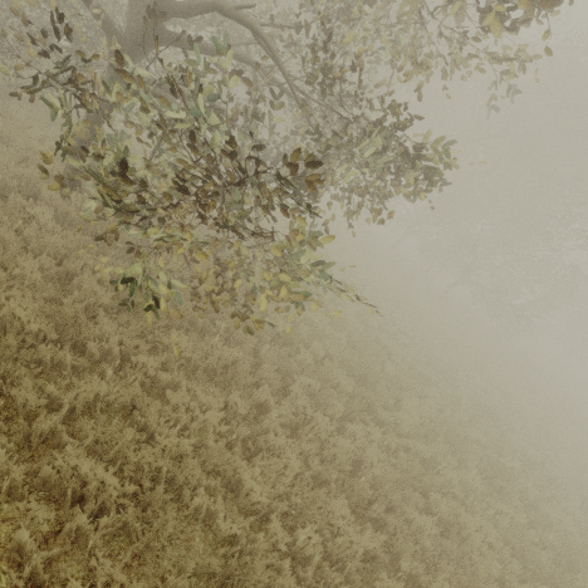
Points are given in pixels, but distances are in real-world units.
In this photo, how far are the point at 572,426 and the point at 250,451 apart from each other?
791 inches

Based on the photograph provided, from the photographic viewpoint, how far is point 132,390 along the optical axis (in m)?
4.96

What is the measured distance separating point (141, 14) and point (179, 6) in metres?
0.75

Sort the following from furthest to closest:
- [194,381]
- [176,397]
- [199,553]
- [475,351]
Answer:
1. [475,351]
2. [194,381]
3. [176,397]
4. [199,553]

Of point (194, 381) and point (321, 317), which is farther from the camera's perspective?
point (321, 317)

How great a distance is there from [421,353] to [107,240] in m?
12.1

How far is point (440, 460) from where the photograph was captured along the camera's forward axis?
29.1ft

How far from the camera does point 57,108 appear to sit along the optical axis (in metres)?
4.36

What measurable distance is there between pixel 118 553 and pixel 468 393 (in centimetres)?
1323

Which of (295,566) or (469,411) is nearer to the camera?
(295,566)

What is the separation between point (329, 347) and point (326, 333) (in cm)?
80

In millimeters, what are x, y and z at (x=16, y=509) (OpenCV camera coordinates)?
(-2678, 2086, 3502)

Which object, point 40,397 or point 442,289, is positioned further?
point 442,289

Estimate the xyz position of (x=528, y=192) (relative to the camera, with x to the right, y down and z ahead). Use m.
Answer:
(13.21, -5.67, 25.02)

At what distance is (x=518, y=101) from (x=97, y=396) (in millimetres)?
31279

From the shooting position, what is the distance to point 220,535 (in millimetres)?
4552

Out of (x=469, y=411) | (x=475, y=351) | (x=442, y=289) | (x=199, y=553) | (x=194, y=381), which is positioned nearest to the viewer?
(x=199, y=553)

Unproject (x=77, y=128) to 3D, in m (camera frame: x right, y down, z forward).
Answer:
(-2.58, -1.94, 4.61)

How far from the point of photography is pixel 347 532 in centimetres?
568

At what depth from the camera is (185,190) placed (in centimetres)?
461

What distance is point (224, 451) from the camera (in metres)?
5.36

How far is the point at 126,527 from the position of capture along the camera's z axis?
154 inches

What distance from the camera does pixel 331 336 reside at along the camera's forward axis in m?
11.1
